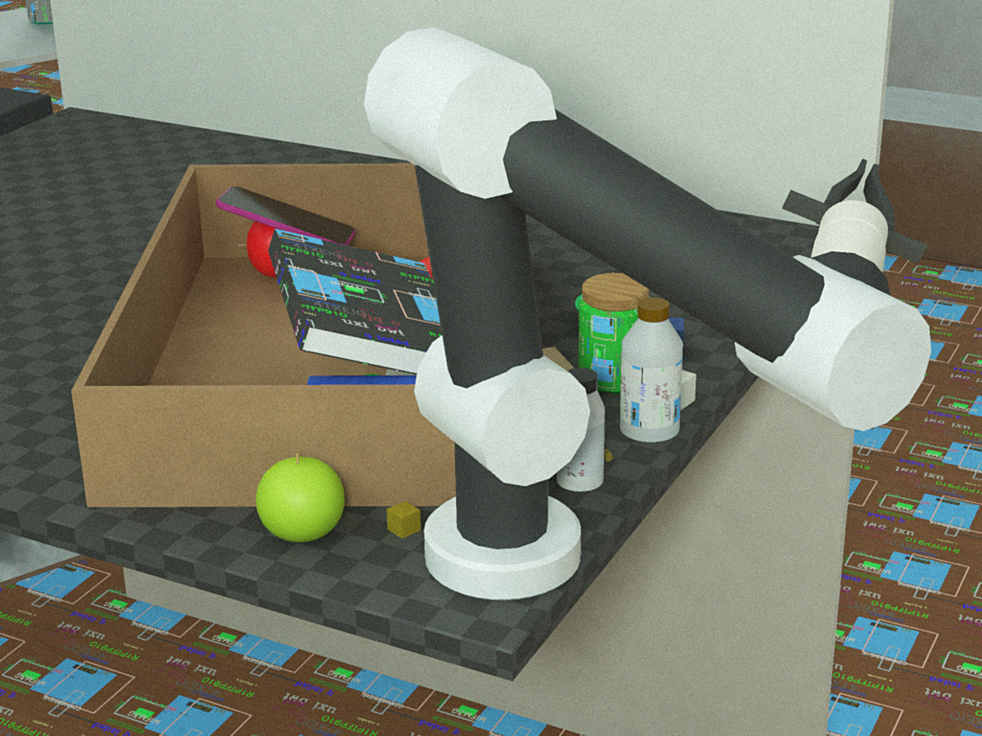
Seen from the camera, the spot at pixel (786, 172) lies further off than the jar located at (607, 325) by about 0.4 m.
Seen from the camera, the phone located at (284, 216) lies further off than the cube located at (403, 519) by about 0.5 m.
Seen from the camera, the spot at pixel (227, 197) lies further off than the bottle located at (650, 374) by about 0.3 m.
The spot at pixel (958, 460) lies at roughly 3.5 m from the camera.
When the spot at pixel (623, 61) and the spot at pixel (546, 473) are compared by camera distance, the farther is the spot at pixel (623, 61).
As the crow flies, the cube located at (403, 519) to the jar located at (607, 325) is 0.3 m.
